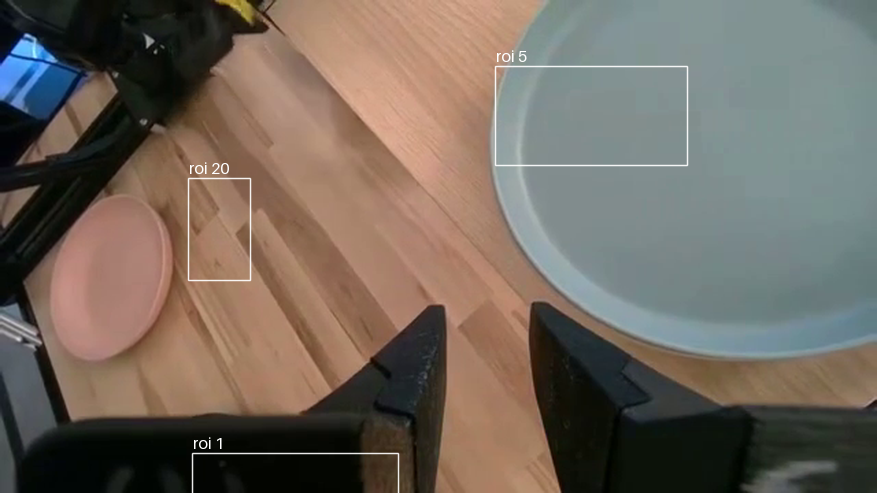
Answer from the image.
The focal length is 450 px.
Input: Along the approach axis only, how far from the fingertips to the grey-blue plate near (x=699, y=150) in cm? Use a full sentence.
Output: Along where the gripper points, the separation between its tips and the grey-blue plate near (x=699, y=150) is 9.9 centimeters.
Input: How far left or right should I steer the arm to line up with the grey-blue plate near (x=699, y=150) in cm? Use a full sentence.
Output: The side-to-side move that centers the gripper on the grey-blue plate near (x=699, y=150) is 9.9 centimeters to the right.
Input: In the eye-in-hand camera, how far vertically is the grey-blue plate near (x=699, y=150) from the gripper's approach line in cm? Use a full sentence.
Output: In the wrist view, the vertical jog that puts the tool tip in line with the grey-blue plate near (x=699, y=150) is 2.8 centimeters up.
